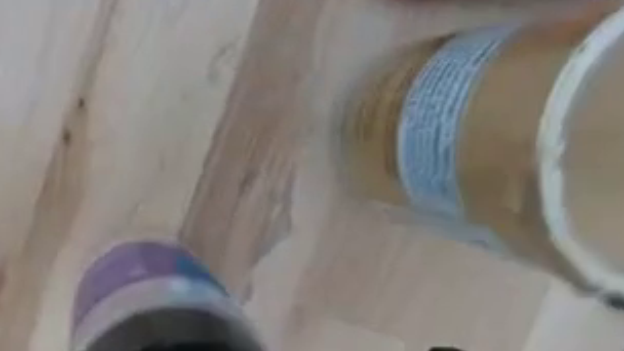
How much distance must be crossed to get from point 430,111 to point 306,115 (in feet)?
0.23

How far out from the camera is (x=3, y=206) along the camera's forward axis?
0.20 metres

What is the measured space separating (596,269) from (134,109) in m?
0.14

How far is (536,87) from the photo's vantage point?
134 mm

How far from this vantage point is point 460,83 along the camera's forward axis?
15.9 cm

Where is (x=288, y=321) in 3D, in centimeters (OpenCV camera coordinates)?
(-0.9, 5.2, 23.6)

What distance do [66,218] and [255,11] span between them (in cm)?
9.1

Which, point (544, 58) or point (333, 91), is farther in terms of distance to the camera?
point (333, 91)

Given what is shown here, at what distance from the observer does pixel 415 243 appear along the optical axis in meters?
0.25

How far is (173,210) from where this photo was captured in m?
0.22

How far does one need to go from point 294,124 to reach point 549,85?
11.0 centimetres

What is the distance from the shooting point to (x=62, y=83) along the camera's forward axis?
20.4 cm

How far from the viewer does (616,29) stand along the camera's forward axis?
130mm

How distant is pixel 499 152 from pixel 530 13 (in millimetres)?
128

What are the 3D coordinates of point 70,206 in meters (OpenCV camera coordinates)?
(-0.079, 0.010, 0.208)

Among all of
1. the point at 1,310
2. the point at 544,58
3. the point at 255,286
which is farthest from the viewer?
the point at 255,286

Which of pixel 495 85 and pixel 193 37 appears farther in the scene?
pixel 193 37

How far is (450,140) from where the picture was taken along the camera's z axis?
0.16 metres

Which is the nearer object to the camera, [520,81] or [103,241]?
[520,81]

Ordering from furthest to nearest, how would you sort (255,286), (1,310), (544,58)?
(255,286) > (1,310) > (544,58)

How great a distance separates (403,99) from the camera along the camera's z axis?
0.599 feet

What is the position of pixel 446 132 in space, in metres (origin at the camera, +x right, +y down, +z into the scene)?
(0.029, -0.009, 0.159)

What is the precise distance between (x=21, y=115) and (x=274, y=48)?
84 millimetres
